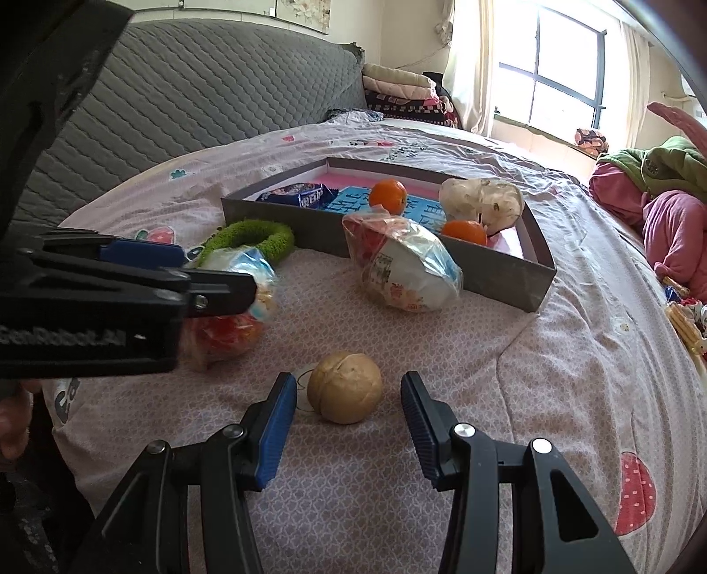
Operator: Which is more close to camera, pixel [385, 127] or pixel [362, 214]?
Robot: pixel [362, 214]
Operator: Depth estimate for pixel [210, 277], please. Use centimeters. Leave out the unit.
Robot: 10
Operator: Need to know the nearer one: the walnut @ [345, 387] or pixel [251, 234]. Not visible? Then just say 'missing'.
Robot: walnut @ [345, 387]
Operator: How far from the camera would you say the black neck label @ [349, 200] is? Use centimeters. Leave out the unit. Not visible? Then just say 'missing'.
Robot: missing
